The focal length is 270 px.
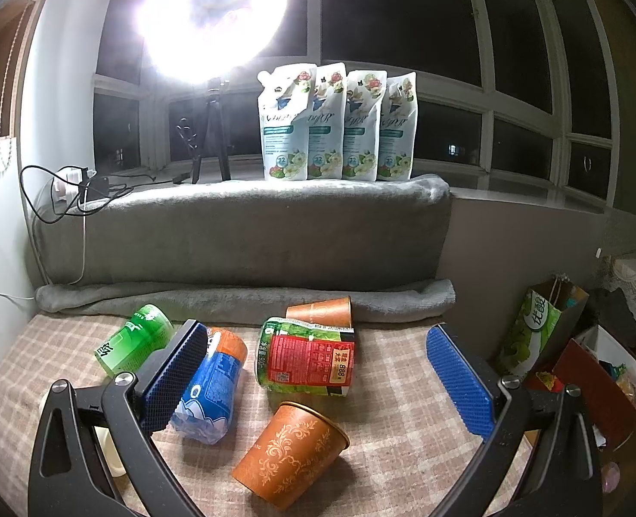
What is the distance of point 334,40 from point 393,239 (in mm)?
1003

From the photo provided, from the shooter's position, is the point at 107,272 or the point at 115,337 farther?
the point at 107,272

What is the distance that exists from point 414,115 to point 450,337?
46.0cm

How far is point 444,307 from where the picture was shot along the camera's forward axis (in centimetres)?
37.5

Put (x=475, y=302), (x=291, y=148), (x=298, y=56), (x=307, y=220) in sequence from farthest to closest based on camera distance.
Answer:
(x=298, y=56) → (x=475, y=302) → (x=291, y=148) → (x=307, y=220)

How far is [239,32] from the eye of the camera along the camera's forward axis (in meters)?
0.329

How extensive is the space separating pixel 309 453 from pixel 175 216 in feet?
1.158

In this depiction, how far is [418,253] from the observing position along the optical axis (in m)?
0.411

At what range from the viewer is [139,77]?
2.457ft

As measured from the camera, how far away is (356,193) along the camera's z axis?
367 millimetres

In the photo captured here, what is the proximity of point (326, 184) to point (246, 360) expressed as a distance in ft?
0.884

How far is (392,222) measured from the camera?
0.384m

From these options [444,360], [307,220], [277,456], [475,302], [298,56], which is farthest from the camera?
[298,56]

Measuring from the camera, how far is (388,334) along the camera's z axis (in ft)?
1.210

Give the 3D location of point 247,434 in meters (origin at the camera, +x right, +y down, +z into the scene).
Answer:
(-0.071, 0.182, 0.224)

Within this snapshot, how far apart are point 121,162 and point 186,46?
0.768m

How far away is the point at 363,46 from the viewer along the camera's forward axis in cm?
86.5

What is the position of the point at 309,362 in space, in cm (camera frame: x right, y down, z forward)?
(-0.8, 10.0, 24.1)

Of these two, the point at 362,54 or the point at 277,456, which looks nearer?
the point at 277,456

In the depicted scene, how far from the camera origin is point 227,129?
100.6 centimetres

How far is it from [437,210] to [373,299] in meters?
0.170

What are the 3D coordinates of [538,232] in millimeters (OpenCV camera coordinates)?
(462, -49, 413)
